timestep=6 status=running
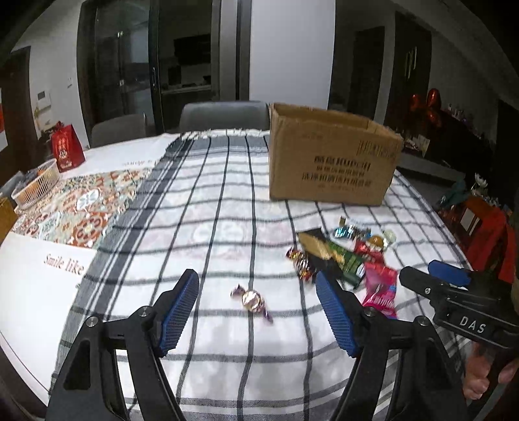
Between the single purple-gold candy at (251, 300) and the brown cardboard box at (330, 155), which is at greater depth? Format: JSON {"estimate": "brown cardboard box"}
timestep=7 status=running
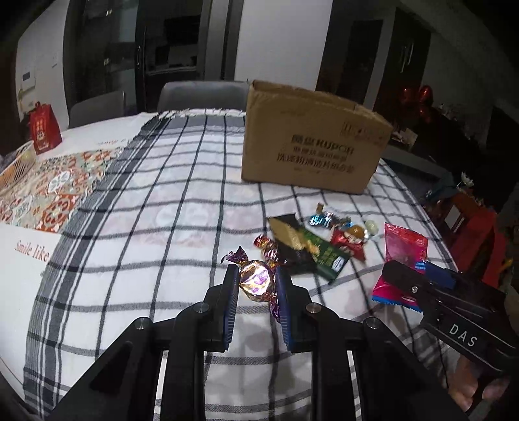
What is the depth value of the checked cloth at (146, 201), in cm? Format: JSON {"estimate_cm": 27}
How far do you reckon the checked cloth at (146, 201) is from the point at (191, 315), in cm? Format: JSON {"estimate_cm": 26}
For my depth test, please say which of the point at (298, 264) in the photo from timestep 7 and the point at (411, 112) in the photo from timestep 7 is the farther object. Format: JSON {"estimate": "point at (411, 112) in the photo from timestep 7"}
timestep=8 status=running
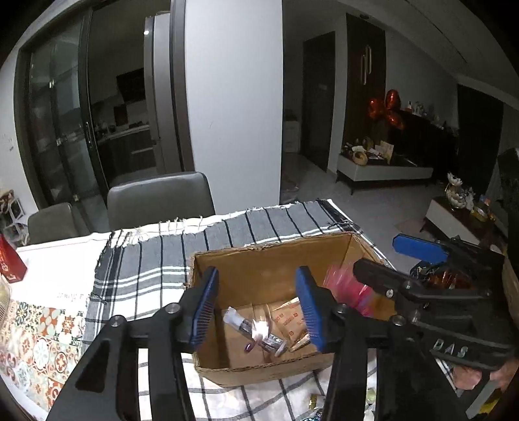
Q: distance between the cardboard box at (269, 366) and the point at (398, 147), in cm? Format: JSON {"estimate_cm": 308}
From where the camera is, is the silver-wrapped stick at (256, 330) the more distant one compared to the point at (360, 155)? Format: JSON {"estimate": false}
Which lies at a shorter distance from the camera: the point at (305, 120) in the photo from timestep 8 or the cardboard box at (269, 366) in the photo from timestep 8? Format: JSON {"estimate": "cardboard box at (269, 366) in the photo from timestep 8"}
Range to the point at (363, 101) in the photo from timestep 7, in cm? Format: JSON {"estimate_cm": 211}
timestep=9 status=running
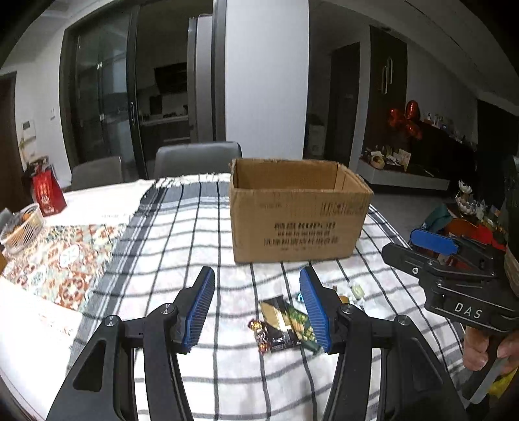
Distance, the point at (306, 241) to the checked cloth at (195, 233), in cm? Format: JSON {"estimate_cm": 25}
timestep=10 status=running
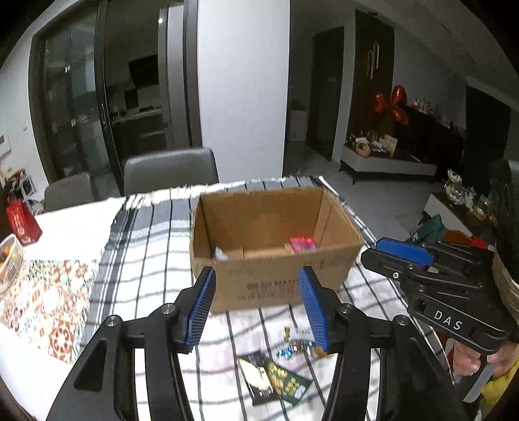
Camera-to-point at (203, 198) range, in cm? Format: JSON {"estimate_cm": 33}
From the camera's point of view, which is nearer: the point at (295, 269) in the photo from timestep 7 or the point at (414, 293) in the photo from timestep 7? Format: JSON {"estimate": "point at (414, 293) in the photo from timestep 7"}
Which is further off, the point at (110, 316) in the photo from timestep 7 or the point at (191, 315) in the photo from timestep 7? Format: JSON {"estimate": "point at (110, 316) in the photo from timestep 7"}
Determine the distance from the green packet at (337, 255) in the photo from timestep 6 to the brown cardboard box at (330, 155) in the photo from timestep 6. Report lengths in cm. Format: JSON {"estimate_cm": 16}
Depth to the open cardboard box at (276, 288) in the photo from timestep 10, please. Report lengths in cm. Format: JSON {"estimate_cm": 28}
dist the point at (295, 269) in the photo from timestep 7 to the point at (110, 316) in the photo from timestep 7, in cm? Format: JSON {"estimate_cm": 21}
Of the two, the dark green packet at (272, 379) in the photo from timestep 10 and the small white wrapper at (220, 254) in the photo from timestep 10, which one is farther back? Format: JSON {"estimate": "small white wrapper"}
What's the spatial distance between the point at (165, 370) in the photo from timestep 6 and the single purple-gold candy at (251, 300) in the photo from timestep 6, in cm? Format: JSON {"estimate_cm": 13}
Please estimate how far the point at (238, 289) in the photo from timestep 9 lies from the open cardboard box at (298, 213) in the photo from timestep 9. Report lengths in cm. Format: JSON {"estimate_cm": 16}
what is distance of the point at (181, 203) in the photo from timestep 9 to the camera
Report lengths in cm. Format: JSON {"estimate_cm": 55}
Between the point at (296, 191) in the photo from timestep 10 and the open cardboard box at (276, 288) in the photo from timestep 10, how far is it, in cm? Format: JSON {"estimate_cm": 17}
